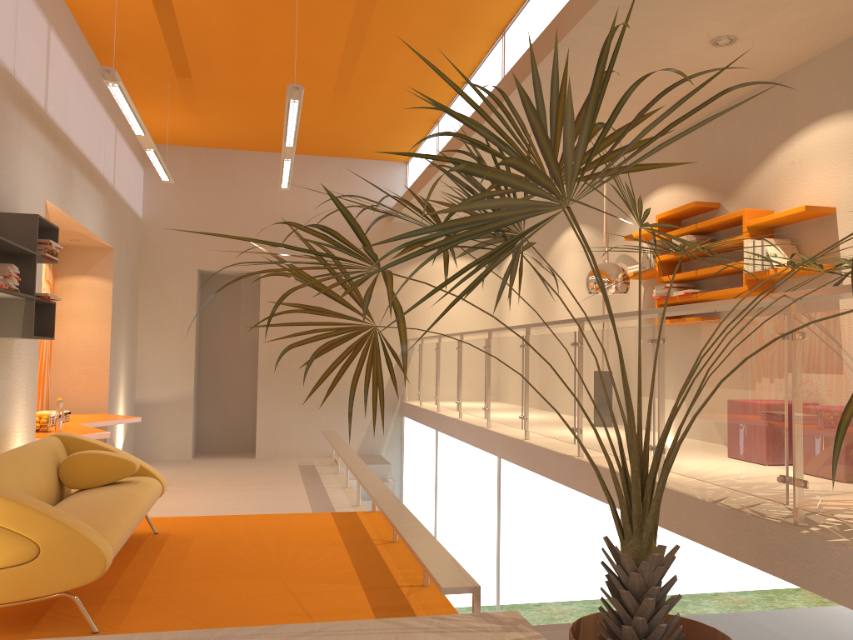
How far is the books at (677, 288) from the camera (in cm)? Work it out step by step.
Edges: (654, 287), (694, 287)
True size ≈ 32.6 cm
Size in the image = 694 - 654 = 40 px
Focal length ≈ 740 px
Distance from the camera = focal length · true size / size in the image = 740 · 32.6 / 40 = 603.1 cm
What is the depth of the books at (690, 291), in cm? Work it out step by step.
Edges: (670, 296), (709, 291)
True size ≈ 30.8 cm
Size in the image = √((709 - 670)² + (296 - 291)²) = 39 px
Distance from the camera = focal length · true size / size in the image = 740 · 30.8 / 39 = 584.4 cm
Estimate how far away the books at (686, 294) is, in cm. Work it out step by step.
Edges: (671, 295), (699, 291)
True size ≈ 22.2 cm
Size in the image = √((699 - 671)² + (295 - 291)²) = 28 px
Distance from the camera = focal length · true size / size in the image = 740 · 22.2 / 28 = 586.7 cm
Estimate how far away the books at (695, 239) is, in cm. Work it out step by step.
Edges: (679, 238), (715, 239)
True size ≈ 28.0 cm
Size in the image = √((715 - 679)² + (239 - 238)²) = 36 px
Distance from the camera = focal length · true size / size in the image = 740 · 28.0 / 36 = 575.6 cm
